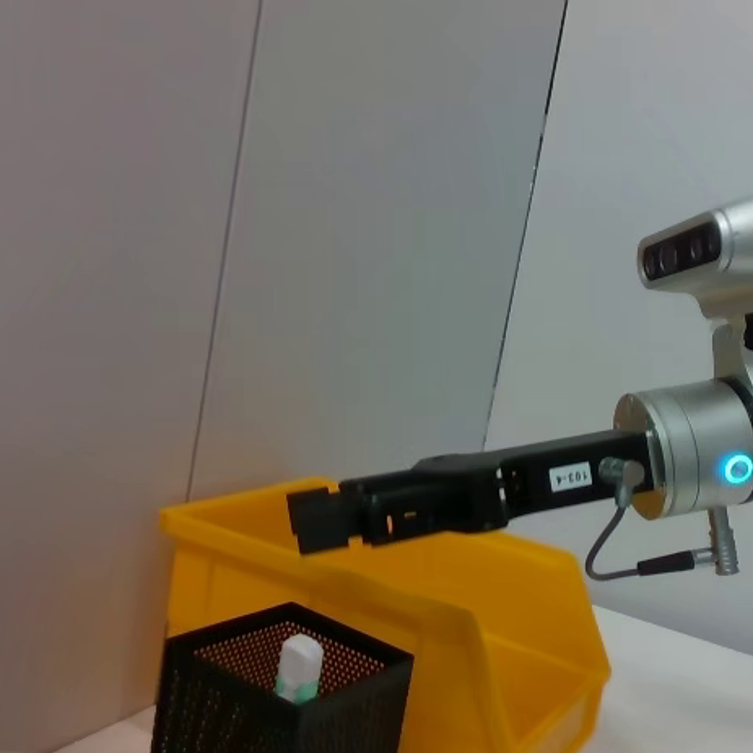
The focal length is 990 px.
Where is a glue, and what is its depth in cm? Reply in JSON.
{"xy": [301, 664], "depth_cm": 36.2}
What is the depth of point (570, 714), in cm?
52.5
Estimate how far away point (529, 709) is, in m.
0.57
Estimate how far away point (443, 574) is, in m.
0.60
